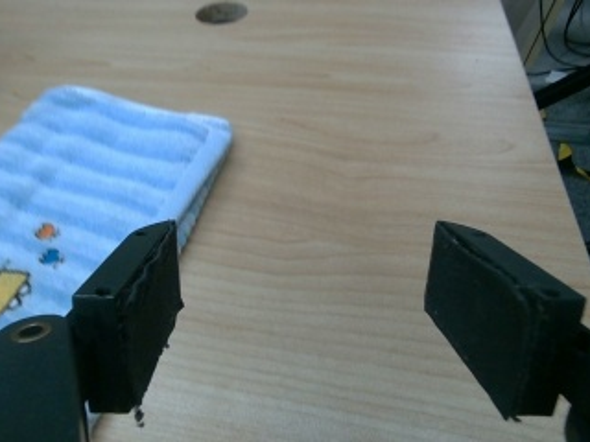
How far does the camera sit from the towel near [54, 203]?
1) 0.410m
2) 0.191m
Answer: 2) 0.191m
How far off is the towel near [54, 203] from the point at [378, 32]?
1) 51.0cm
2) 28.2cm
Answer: 2) 28.2cm
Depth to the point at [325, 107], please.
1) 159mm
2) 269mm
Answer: 2) 269mm
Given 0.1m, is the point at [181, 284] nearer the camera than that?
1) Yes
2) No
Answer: 2) No
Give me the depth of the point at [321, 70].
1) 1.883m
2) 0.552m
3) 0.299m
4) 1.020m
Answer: 3) 0.299m
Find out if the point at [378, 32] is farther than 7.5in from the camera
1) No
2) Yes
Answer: 2) Yes
